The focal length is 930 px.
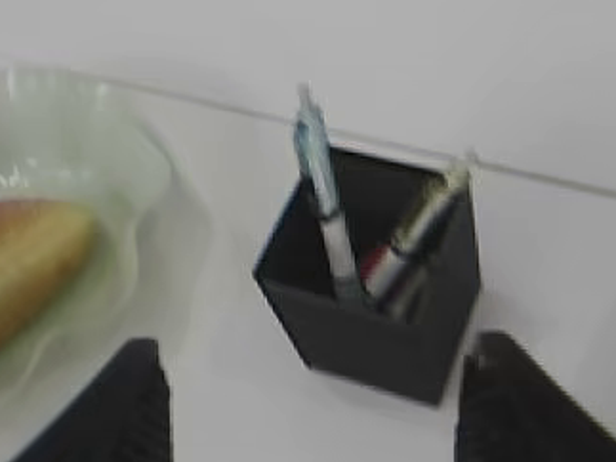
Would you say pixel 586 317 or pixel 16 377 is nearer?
pixel 586 317

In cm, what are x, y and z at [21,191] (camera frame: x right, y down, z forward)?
(-17.6, -2.4, 57.7)

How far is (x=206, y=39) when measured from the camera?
614 mm

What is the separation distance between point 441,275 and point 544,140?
169 mm

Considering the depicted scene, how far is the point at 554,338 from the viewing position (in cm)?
46.0

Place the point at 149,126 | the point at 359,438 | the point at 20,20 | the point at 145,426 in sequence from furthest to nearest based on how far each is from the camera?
the point at 20,20 > the point at 149,126 > the point at 359,438 > the point at 145,426

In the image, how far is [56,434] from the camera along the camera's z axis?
0.094 meters

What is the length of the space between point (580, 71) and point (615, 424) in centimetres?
20.7

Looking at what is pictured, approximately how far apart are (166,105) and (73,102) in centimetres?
6.2

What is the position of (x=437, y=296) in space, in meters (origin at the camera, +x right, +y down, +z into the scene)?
(0.053, 0.027, 0.385)

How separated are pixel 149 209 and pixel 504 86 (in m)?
0.221

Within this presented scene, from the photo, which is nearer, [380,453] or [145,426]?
[145,426]

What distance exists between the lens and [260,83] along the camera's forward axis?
585mm

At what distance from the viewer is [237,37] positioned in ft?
1.998

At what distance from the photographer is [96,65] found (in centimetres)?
62.5

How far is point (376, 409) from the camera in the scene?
46.2cm

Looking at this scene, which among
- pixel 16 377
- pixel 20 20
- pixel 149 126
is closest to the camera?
pixel 16 377

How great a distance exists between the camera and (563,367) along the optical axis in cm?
45.2

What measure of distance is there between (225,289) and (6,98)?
0.607 feet

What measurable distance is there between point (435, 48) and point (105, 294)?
24.5cm

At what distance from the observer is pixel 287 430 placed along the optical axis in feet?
1.531

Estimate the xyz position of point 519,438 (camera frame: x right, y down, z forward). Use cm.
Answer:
(2.1, 2.0, 9.2)

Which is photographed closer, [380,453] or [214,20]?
[380,453]
